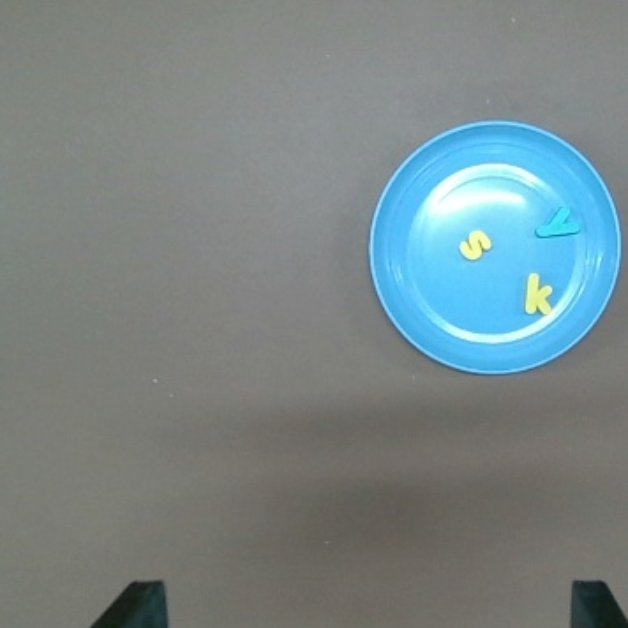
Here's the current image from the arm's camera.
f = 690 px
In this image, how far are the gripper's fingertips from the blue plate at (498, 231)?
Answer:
Close to 42.1 cm.
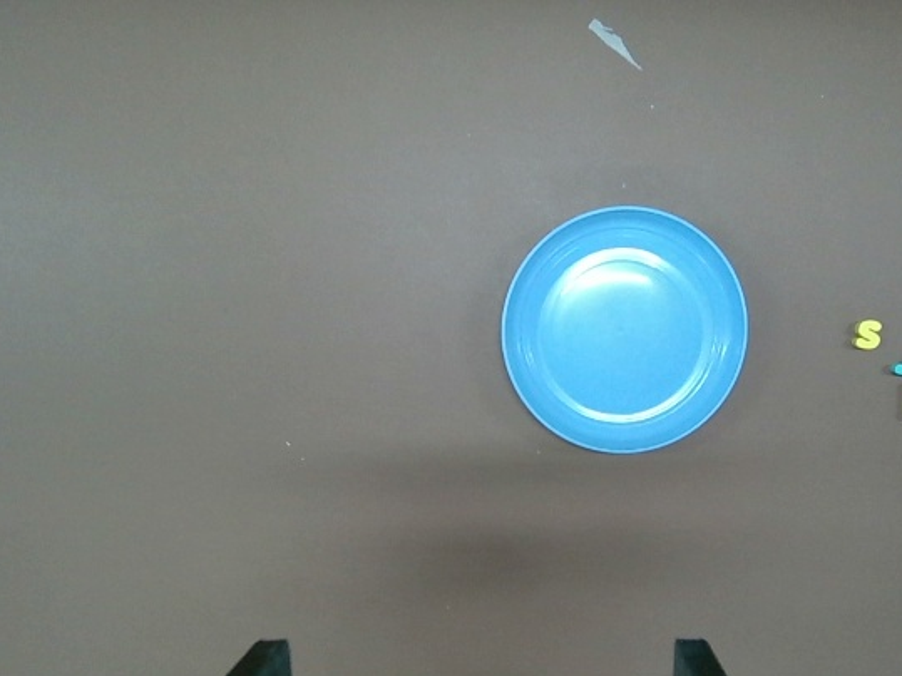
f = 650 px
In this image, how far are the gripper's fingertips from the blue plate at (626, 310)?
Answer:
Close to 40.6 cm.
